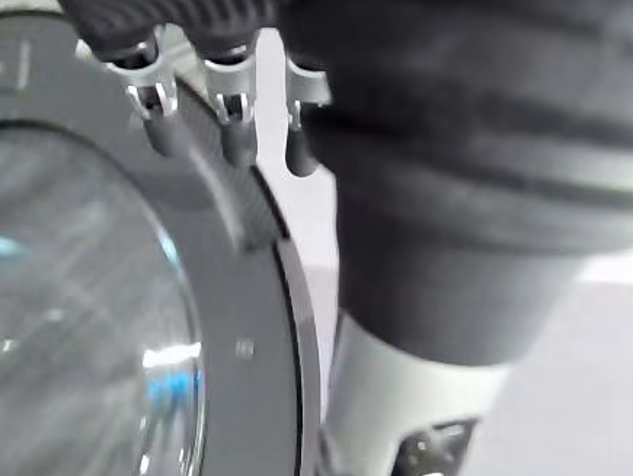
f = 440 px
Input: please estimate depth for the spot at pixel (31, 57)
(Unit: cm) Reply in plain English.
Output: It's 19.2 centimeters away.
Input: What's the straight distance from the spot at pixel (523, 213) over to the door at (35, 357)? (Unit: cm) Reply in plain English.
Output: That's roughly 19.7 centimeters.
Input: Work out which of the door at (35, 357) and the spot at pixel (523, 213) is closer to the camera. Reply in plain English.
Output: The nearer one is the spot at pixel (523, 213).
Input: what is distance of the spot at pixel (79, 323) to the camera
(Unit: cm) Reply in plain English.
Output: 18.1 centimeters, roughly.
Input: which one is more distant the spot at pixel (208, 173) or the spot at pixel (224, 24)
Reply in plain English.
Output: It's the spot at pixel (208, 173).
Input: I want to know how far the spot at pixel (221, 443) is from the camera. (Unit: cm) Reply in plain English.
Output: The depth is 16.2 centimeters.
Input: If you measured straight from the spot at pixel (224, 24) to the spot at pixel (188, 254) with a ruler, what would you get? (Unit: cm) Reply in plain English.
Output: Roughly 11.9 centimeters in a straight line.
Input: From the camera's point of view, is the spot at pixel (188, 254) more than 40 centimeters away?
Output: No.
